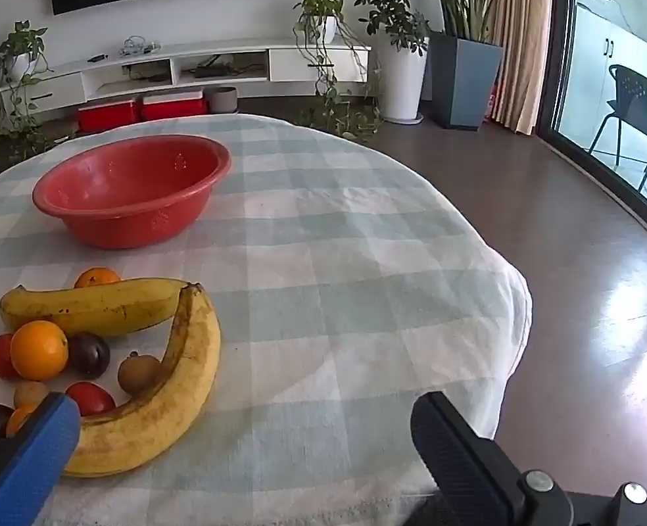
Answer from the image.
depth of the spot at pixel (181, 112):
1.99 m.
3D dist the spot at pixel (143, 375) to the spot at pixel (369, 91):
2.21 m.
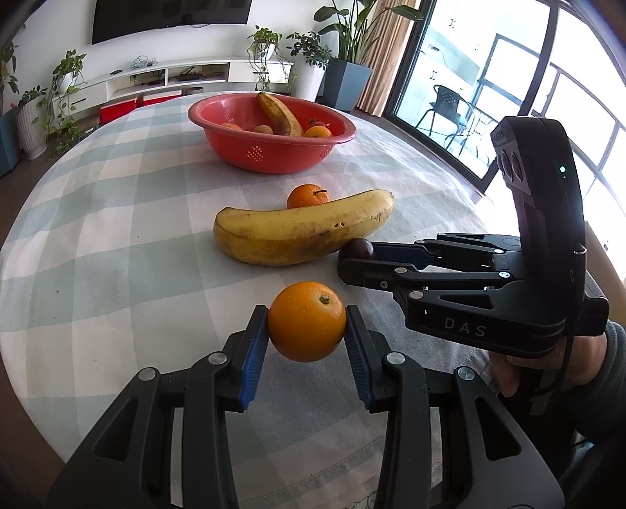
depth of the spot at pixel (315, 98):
1.92 m.
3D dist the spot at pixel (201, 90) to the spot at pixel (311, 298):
2.12 m.
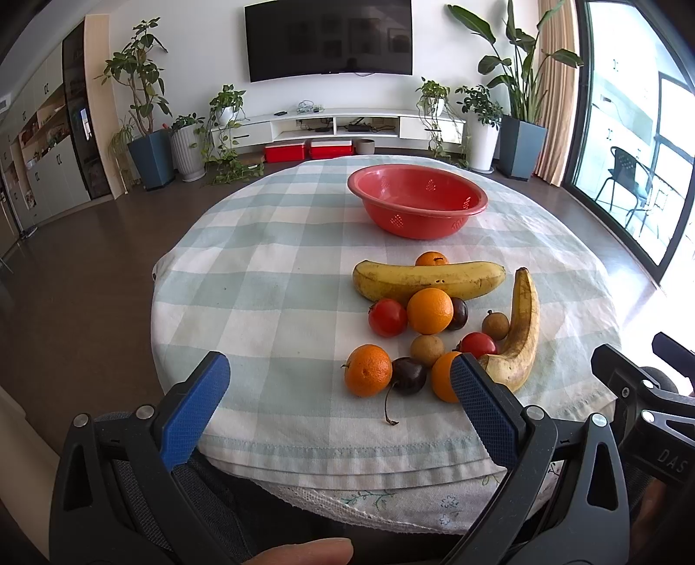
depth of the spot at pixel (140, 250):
1.28 m.
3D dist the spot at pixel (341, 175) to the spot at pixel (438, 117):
1.66 m.
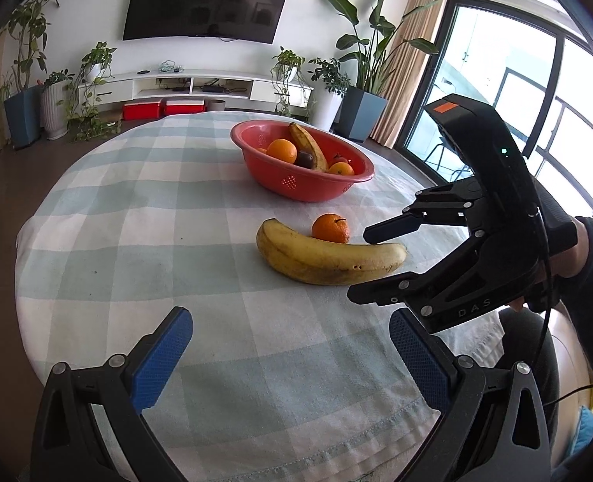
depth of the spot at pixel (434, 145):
2.35 m.
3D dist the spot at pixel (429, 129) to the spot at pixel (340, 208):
2.85 m.
